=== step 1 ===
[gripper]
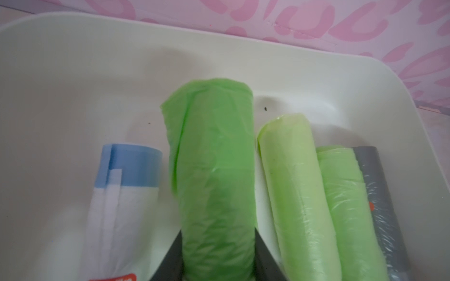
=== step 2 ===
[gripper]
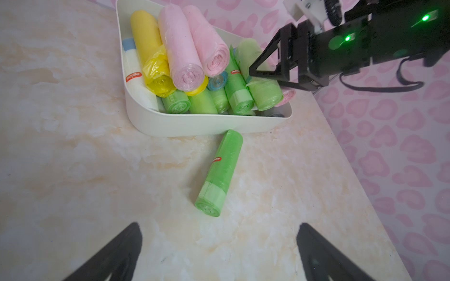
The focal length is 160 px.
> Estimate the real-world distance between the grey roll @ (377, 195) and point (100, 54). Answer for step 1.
about 29.8 centimeters
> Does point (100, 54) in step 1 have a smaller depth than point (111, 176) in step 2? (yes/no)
yes
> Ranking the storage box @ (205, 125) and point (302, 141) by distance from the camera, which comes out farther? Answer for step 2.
point (302, 141)
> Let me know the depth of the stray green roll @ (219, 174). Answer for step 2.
about 25.6 centimeters
